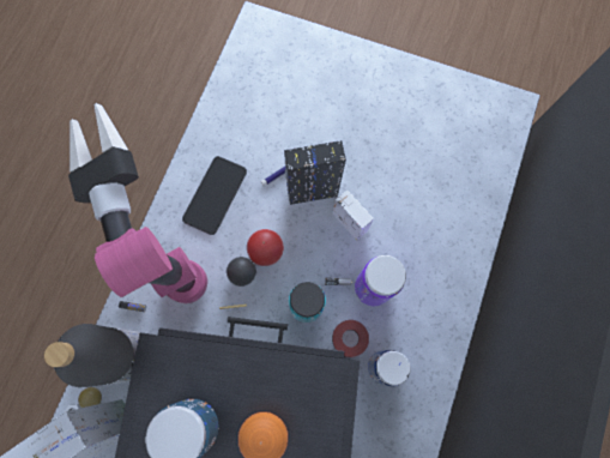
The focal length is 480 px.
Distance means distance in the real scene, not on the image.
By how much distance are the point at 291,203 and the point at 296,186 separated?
0.091 metres

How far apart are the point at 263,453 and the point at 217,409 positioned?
110 millimetres

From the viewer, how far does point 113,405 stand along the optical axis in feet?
2.680

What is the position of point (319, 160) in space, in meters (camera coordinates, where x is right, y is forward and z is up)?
(0.024, 0.800, 0.114)

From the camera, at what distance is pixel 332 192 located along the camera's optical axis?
3.107 ft

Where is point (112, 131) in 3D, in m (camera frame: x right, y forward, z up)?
(-0.343, 0.857, 0.173)

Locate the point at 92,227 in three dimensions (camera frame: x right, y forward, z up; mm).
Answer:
(-729, 1647, 6)

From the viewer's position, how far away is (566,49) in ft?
6.056

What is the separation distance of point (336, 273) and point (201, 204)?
0.989 feet

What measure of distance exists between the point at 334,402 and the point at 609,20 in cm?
192.7

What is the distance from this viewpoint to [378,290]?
77.8 centimetres

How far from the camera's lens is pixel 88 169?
2.759ft

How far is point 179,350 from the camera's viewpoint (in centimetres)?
73.7

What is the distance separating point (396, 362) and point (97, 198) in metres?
0.576

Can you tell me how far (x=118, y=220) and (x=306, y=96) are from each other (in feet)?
1.546

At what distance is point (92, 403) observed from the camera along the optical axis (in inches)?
32.98

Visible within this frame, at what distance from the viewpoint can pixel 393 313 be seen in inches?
36.16

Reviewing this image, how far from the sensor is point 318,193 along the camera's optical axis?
0.938 m
